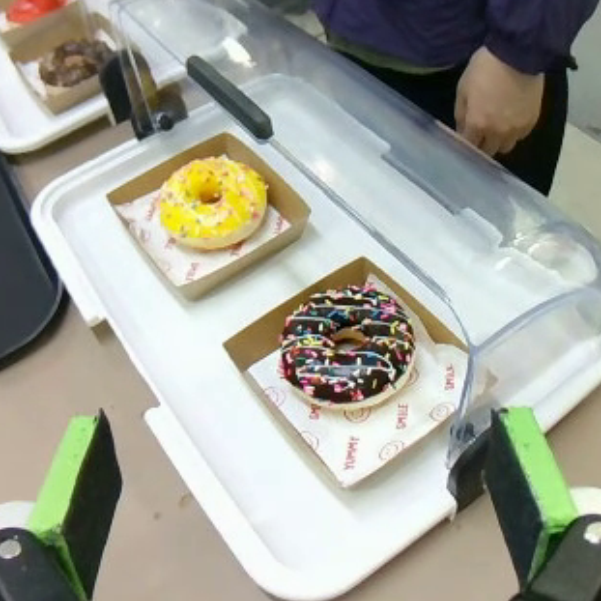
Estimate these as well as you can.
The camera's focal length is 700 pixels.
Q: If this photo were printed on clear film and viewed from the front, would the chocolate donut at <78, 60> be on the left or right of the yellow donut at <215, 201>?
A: left
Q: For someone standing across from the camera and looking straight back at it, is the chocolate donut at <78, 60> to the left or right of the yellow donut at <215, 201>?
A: right
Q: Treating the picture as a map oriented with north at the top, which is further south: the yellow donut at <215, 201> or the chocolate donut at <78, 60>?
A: the yellow donut
